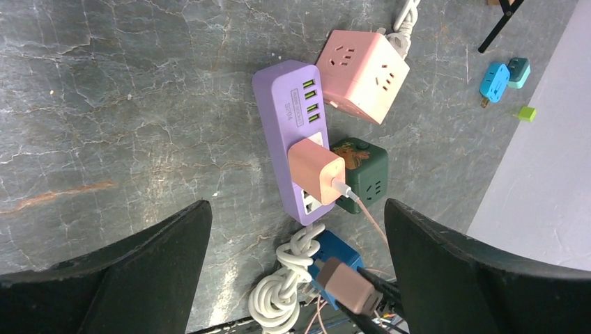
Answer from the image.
Sorting by position in the frame with the highest in the image listed first, which of the dark green cube at <364, 156> or the purple power strip at <279, 81> comes first?

the purple power strip

Counting pixel rows from the top of the image, which of the purple power strip at <279, 81> or the dark green cube at <364, 156> has the higher row index?

the dark green cube

